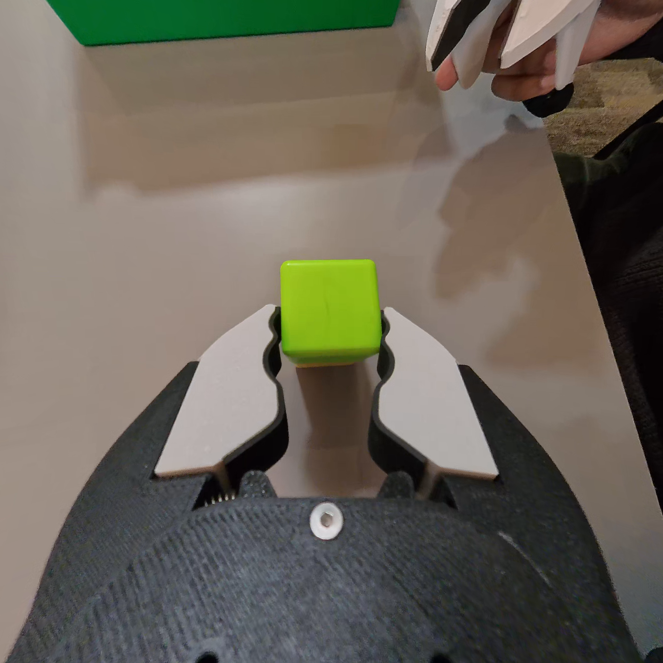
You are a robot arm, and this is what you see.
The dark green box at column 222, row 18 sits 22.3 centimeters from the camera.
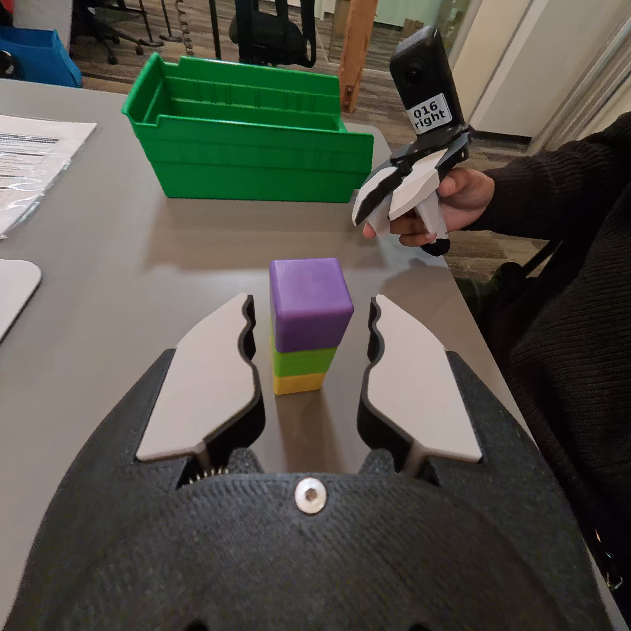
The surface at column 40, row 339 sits 23.3 centimeters from the camera.
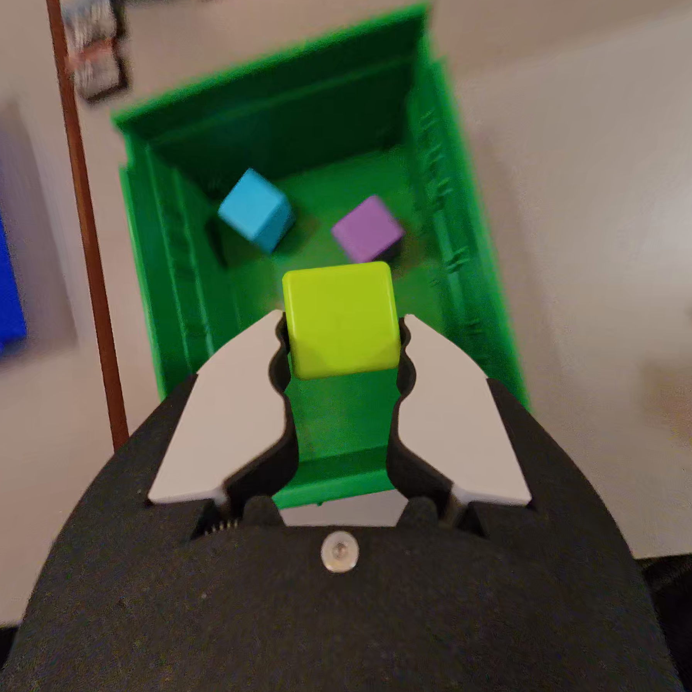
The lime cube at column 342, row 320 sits 11.4 centimeters from the camera.
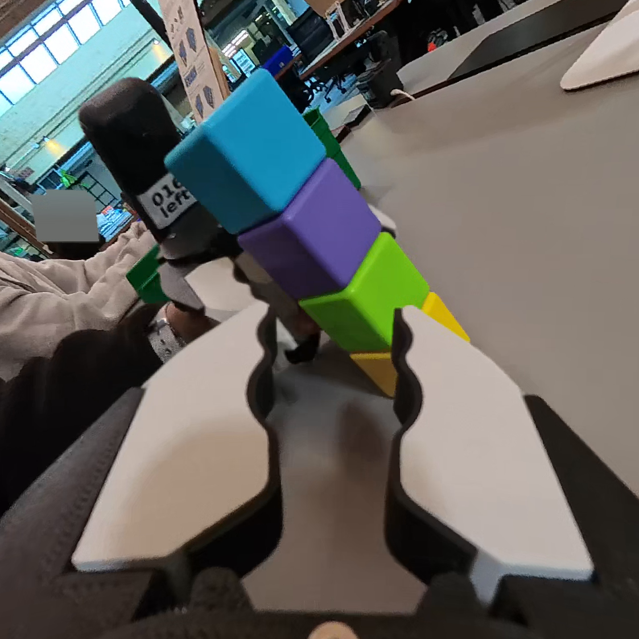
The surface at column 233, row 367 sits 10.1 centimeters from the camera.
